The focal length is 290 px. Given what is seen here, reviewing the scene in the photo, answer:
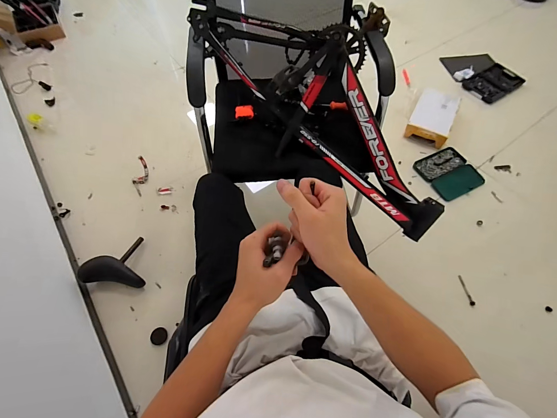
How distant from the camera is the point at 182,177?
1304mm

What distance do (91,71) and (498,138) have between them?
2.29 m

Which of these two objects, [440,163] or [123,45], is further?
[123,45]

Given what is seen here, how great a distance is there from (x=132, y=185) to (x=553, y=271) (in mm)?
1746

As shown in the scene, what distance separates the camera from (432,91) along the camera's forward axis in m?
1.44

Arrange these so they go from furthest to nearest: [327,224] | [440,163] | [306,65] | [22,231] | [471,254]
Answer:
[440,163] → [471,254] → [22,231] → [306,65] → [327,224]

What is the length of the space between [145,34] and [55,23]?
0.61 m

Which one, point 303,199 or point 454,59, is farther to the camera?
point 454,59

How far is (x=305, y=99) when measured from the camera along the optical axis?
2.558ft

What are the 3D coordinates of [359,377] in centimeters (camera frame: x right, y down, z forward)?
(10.0, 20.8, 35.2)

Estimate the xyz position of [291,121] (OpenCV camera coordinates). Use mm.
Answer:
(36, -241, 785)

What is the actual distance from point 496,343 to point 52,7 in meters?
3.10

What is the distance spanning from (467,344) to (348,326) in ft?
2.81

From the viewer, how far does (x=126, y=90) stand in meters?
1.62

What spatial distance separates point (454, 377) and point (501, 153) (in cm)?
143.8

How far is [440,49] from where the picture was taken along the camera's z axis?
189.6 cm

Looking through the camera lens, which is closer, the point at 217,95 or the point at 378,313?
the point at 378,313

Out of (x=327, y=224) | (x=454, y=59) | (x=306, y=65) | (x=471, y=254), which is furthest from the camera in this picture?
(x=454, y=59)

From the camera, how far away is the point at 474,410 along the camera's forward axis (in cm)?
28.6

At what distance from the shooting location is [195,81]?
27.76 inches

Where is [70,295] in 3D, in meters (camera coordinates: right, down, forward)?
(-0.697, 0.290, 0.958)

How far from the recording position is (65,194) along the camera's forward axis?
4.176 ft

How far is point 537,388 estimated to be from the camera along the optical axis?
91.3 cm
